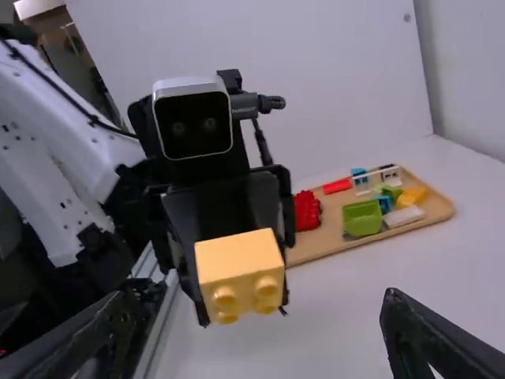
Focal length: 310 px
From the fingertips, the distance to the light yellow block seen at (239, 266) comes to 2.3 cm.
